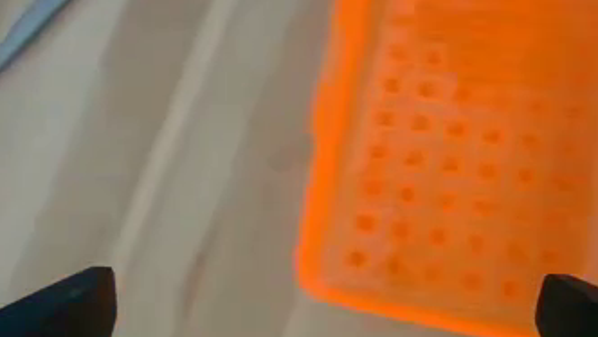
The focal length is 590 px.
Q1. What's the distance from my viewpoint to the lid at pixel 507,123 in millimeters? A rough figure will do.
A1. It's 275mm away.

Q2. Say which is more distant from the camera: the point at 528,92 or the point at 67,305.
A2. The point at 528,92 is the more distant one.

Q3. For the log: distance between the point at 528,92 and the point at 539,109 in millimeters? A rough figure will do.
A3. About 9mm apart.

